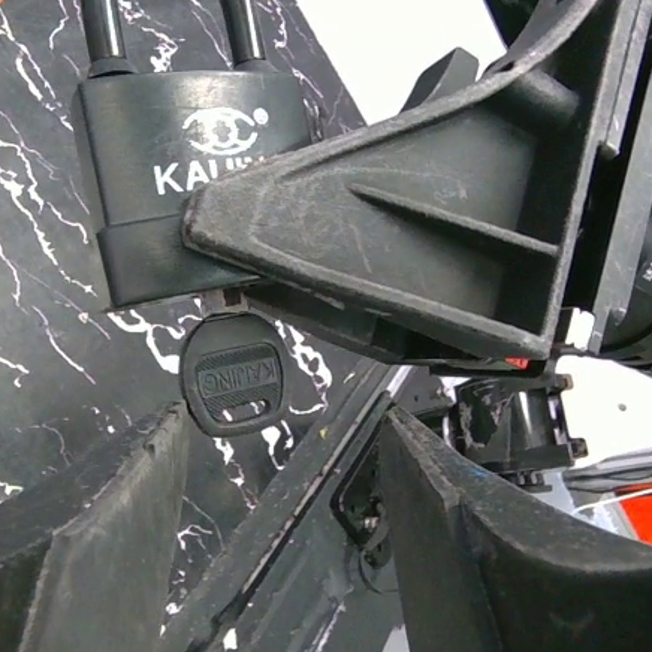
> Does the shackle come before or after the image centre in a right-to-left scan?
After.
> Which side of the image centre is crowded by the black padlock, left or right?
Left.
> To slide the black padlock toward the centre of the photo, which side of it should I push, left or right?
Left.
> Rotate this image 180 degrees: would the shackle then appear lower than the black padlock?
Yes.
